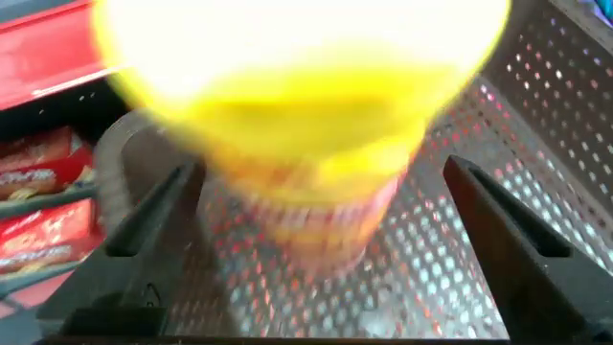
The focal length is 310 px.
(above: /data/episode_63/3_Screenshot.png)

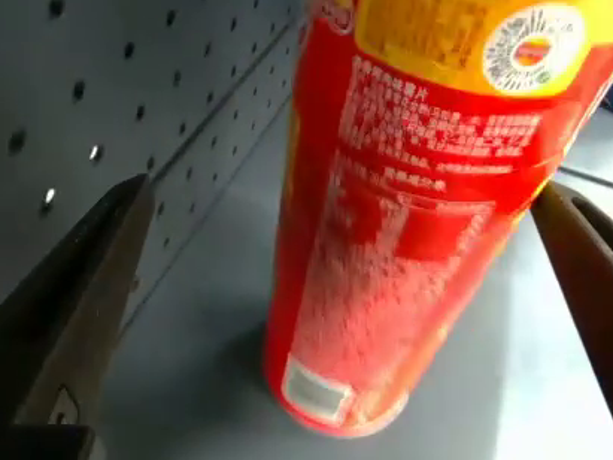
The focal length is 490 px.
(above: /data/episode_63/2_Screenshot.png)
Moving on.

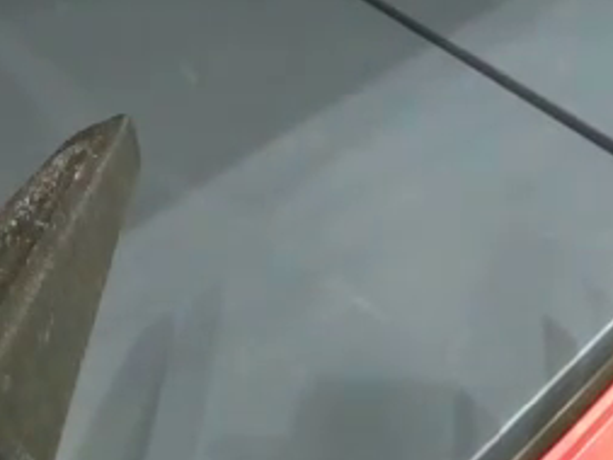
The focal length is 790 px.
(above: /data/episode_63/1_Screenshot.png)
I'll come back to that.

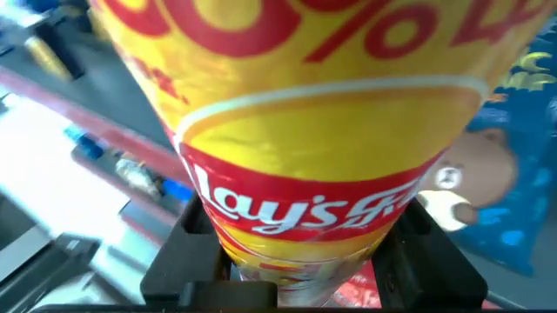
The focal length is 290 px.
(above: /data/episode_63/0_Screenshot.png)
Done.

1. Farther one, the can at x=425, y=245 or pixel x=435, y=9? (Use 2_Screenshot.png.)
The can at x=425, y=245, it's more distant.
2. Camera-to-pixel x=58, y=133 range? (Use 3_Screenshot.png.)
I'd estimate 51.0 centimeters.
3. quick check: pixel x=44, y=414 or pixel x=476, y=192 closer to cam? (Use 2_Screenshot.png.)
Pixel x=44, y=414, it seems.
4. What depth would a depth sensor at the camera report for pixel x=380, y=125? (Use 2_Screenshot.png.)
Roughly 9.2 centimeters from the viewpoint.
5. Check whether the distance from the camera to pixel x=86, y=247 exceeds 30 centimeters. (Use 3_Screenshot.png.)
Yes
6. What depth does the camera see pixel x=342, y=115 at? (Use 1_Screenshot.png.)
Roughly 25.2 centimeters.
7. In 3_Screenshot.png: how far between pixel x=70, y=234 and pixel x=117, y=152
The distance is about 31.8 centimeters.
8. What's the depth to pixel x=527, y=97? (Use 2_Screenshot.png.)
Looks like 8.2 centimeters.
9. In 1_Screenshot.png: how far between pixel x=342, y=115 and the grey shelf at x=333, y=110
About 0.4 centimeters, straight-line.
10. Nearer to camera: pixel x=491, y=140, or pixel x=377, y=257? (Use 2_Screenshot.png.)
Pixel x=491, y=140 is in front.
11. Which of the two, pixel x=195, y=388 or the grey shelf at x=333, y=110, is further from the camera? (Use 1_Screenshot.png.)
The grey shelf at x=333, y=110 is the more distant one.
